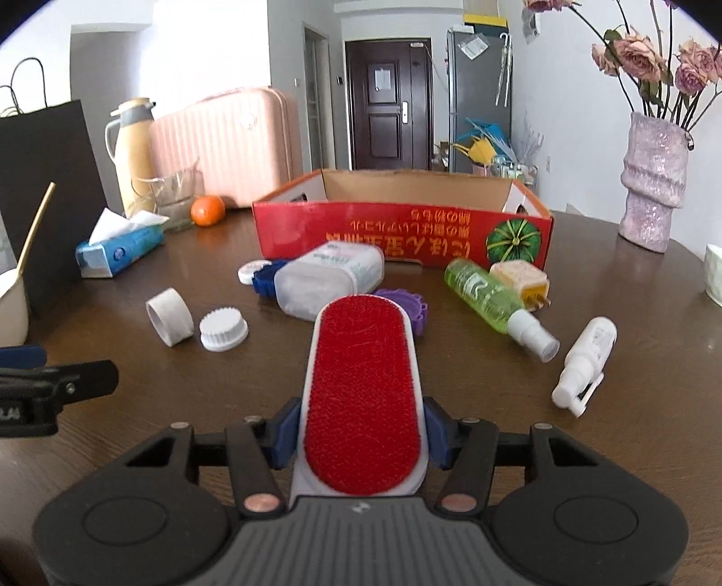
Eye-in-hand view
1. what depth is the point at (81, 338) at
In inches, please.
10.7
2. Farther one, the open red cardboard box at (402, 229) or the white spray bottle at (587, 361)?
open red cardboard box
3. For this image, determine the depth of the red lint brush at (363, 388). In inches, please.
5.2
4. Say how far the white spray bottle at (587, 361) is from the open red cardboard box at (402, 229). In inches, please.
8.5
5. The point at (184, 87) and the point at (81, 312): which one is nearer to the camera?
point at (81, 312)
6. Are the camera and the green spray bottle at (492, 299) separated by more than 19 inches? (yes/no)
no
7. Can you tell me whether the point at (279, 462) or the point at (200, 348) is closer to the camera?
point at (279, 462)
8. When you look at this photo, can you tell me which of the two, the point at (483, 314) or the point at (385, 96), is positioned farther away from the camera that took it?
point at (385, 96)
